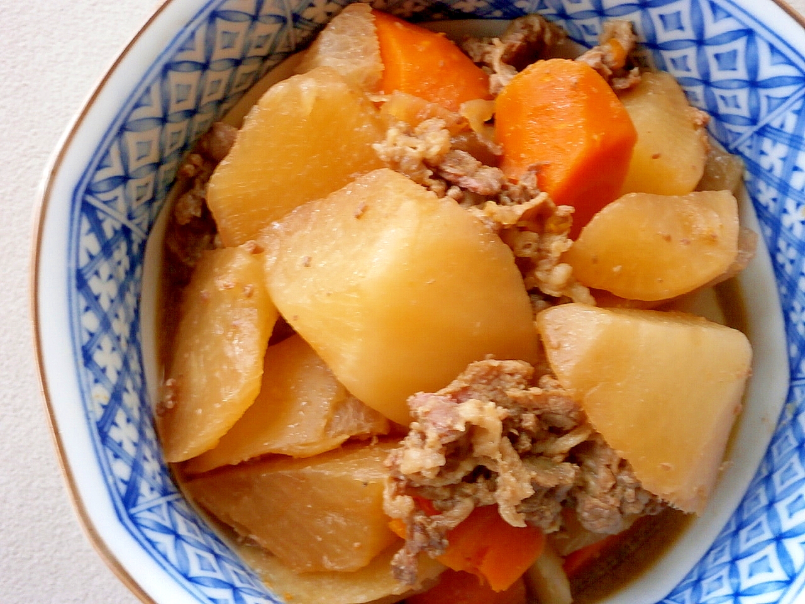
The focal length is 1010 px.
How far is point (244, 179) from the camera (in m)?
0.211
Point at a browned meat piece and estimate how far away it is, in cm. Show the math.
Location: (502, 460)
Opposite edges: (388, 465), (623, 460)
Size in the image = sqrt((623 - 388)^2 + (465 - 460)^2) = 235 px
Real size ≈ 4.5 cm
Depth = focal length * real size / size in the image = 1010 * 4.5 / 235 = 19.3 cm
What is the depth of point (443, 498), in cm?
19.7
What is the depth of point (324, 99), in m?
0.207
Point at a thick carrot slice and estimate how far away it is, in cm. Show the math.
Location: (565, 134)
Opposite edges: (528, 67), (605, 204)
Size in the image = sqrt((605 - 528)^2 + (204 - 67)^2) = 157 px
Real size ≈ 3.3 cm
Depth = focal length * real size / size in the image = 1010 * 3.3 / 157 = 21.2 cm
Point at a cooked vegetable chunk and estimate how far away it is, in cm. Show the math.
Location: (397, 290)
Opposite edges: (267, 234), (535, 345)
Size in the image = sqrt((535 - 267)^2 + (345 - 234)^2) = 290 px
Real size ≈ 5.7 cm
Depth = focal length * real size / size in the image = 1010 * 5.7 / 290 = 19.9 cm
